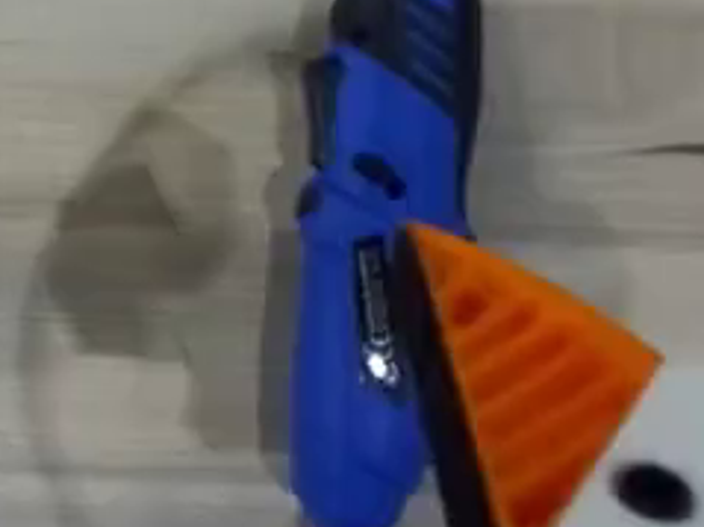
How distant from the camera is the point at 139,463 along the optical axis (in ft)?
1.230

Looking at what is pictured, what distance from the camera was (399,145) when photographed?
333 millimetres

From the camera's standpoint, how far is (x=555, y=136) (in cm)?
38.0

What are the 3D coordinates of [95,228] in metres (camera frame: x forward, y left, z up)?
(0.363, 0.088, 0.012)

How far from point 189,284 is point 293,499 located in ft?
0.273

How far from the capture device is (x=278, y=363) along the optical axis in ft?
1.235

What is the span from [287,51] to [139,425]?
0.139 metres

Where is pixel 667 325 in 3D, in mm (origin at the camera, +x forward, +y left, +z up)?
(392, -103, -20)

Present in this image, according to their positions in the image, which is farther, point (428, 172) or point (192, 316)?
point (192, 316)

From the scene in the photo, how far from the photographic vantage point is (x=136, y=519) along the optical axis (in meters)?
0.377

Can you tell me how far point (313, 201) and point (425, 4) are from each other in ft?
0.224

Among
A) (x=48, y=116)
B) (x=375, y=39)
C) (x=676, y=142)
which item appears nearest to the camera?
(x=375, y=39)

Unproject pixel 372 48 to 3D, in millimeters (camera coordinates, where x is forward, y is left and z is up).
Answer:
(332, -6, 66)

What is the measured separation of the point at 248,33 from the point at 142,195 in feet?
0.217

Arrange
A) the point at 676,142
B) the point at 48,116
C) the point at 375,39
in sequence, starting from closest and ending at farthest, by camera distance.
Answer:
the point at 375,39 < the point at 48,116 < the point at 676,142

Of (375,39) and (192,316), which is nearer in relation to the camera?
(375,39)

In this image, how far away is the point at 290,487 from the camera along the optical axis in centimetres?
38.2

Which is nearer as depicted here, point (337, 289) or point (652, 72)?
point (337, 289)

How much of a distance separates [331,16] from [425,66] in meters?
0.035

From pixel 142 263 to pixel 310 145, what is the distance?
2.77 inches

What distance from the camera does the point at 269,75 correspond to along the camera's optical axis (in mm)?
365

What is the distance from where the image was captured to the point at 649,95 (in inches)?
15.03

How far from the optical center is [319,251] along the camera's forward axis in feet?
1.107
